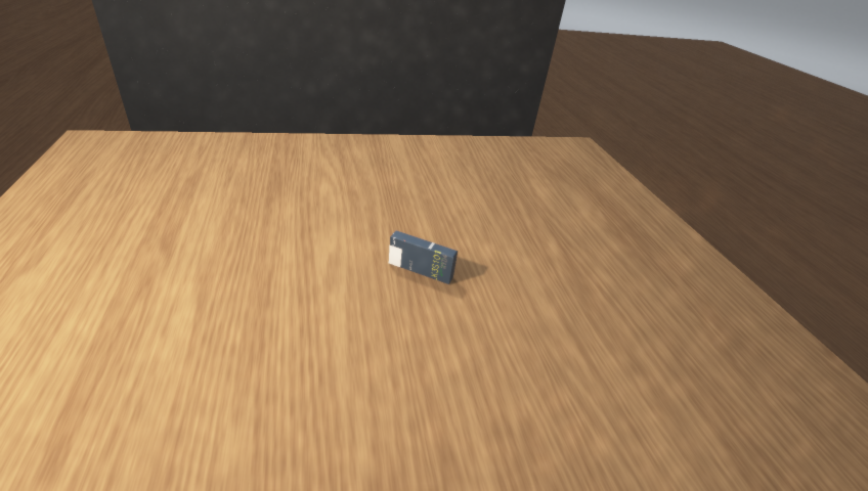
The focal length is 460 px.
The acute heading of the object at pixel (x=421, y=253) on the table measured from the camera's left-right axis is 22 degrees.
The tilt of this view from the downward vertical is 54 degrees.
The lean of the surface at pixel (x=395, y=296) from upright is 90 degrees.
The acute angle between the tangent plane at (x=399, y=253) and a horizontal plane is 90 degrees.
